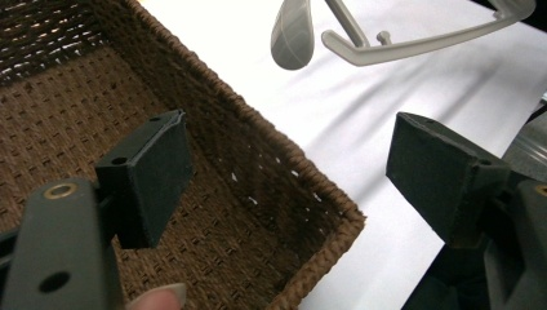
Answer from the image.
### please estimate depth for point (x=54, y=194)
Roughly 7.0 cm.

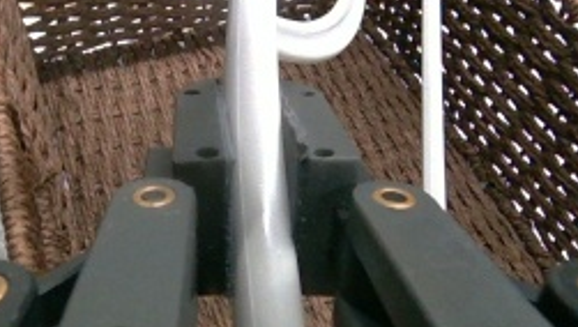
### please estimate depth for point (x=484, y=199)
Roughly 32.2 cm.

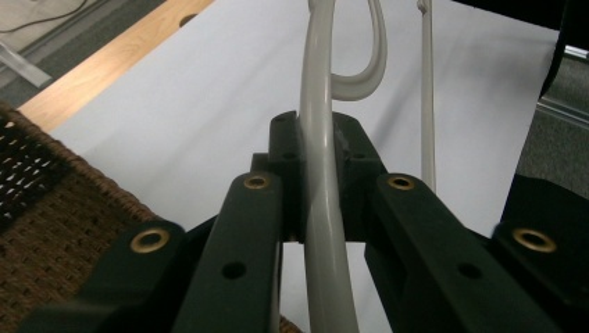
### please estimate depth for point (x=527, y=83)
Roughly 40.2 cm.

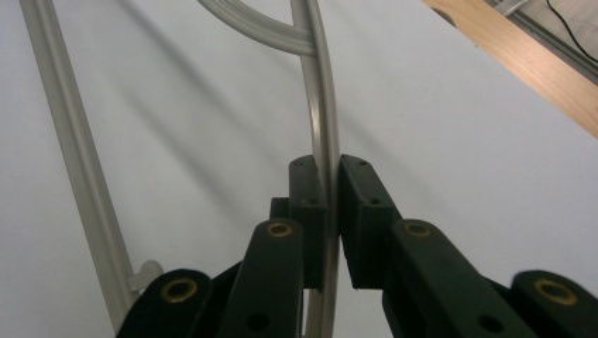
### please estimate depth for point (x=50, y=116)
Roughly 21.2 cm.

